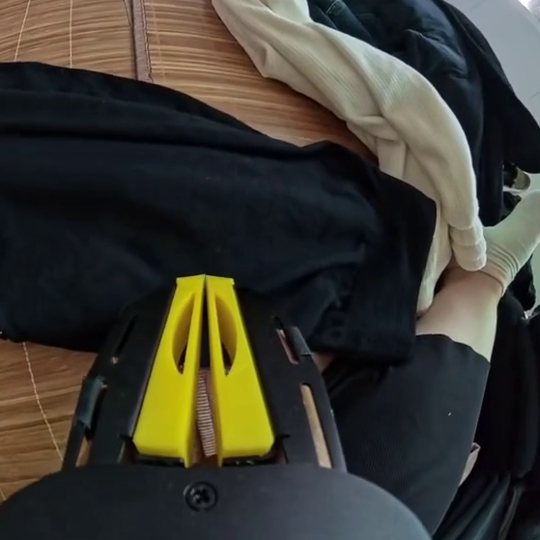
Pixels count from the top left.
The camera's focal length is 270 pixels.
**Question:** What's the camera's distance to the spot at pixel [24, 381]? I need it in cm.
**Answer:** Maybe 15.0 centimetres.

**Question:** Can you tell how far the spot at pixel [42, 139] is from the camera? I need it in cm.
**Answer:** I'd estimate 17.1 centimetres.

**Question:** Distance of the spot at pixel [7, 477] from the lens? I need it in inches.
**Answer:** Close to 4.6 inches.

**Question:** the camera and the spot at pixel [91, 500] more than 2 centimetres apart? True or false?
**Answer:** true

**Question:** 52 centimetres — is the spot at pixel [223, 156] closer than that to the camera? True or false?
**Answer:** true

